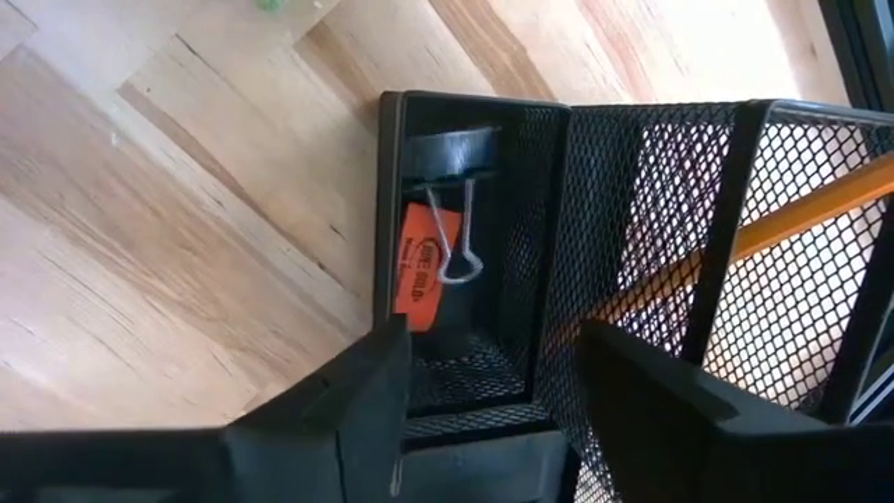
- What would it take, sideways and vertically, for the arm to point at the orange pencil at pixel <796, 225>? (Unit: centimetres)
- Depth aside, aligning with the orange pencil at pixel <796, 225> needs a move of 7.2cm to the right and 2.3cm up.
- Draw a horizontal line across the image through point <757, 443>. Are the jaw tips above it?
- Yes.
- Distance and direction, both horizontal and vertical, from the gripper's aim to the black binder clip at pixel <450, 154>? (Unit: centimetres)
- The in-plane displacement between the gripper axis and the black binder clip at pixel <450, 154> amounts to 1.3cm to the left and 3.2cm up.
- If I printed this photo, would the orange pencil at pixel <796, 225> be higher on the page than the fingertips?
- Yes.
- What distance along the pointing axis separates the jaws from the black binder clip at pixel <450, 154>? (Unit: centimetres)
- Only counting the approach direction, the black binder clip at pixel <450, 154> is forward of the fingertip plane by 6.6cm.
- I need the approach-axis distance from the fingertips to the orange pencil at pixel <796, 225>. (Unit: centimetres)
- In the pointing direction, the distance still to close between the jaws and the orange pencil at pixel <796, 225> is 0.9cm.
